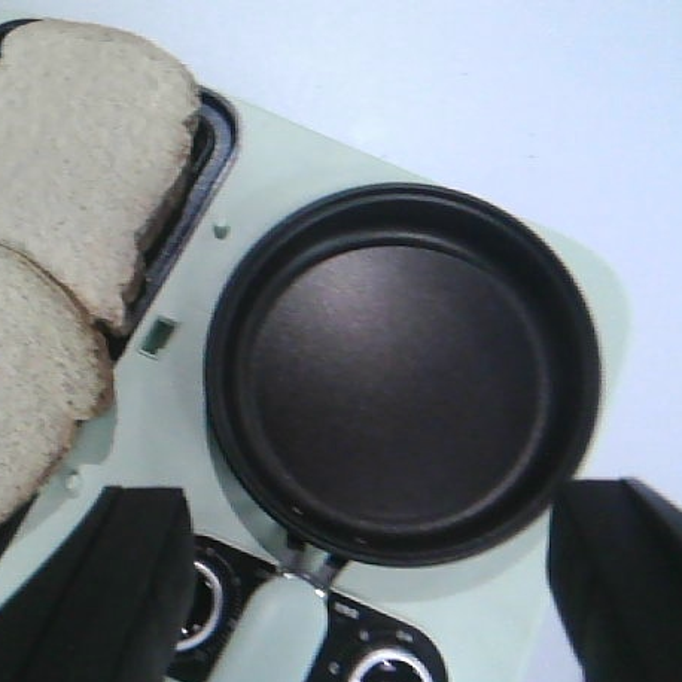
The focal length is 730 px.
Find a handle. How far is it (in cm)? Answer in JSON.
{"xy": [265, 661], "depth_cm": 23.8}
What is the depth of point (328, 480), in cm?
29.4
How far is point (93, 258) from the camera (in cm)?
29.6
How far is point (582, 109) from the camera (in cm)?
43.4
